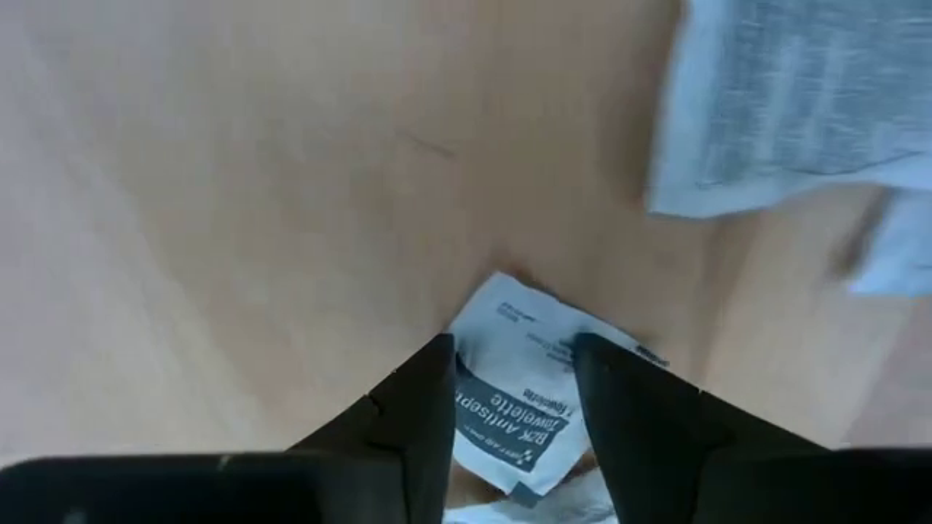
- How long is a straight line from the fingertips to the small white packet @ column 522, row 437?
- Around 24 mm, I'd say.
